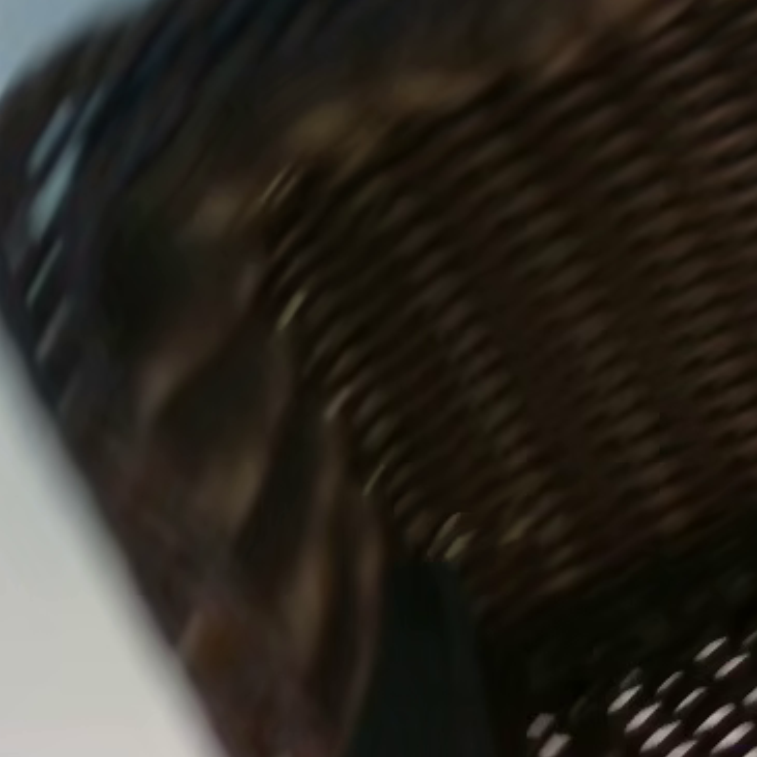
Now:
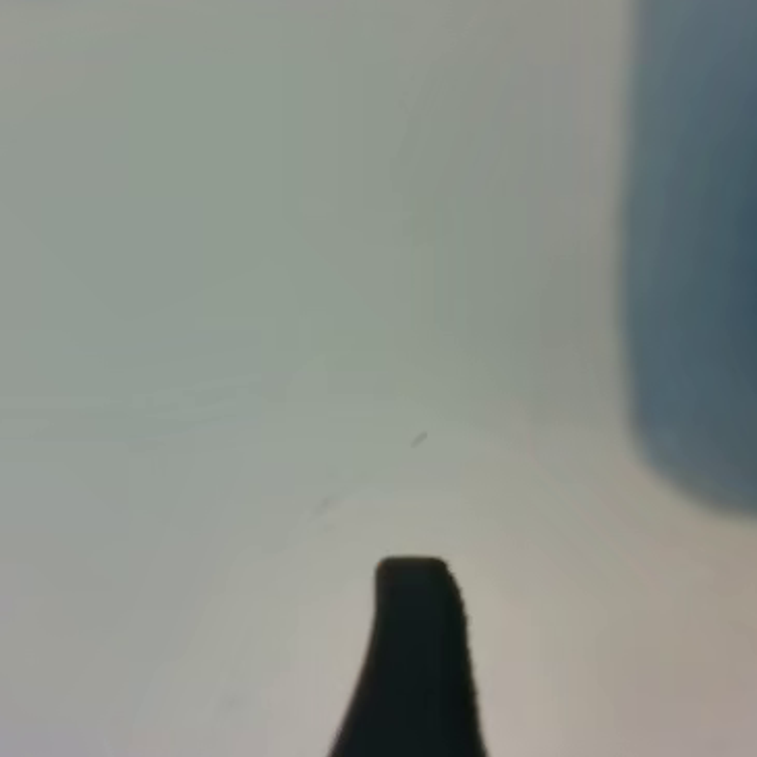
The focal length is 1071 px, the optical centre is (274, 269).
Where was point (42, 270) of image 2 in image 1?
out of view
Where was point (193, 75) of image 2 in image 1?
out of view
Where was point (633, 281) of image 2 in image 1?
out of view
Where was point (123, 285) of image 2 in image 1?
out of view
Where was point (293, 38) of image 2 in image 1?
out of view
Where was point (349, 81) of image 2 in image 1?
out of view
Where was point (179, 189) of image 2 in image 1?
out of view
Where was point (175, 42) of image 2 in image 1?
out of view
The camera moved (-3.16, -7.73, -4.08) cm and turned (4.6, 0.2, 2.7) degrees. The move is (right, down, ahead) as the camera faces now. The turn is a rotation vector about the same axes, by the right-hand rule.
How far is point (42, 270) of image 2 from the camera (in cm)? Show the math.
Same point in image 1: out of view, so can't triangulate
Depth ≈ 19.9 cm
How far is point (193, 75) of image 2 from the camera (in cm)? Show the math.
Same point in image 1: out of view, so can't triangulate
Depth ≈ 19.9 cm
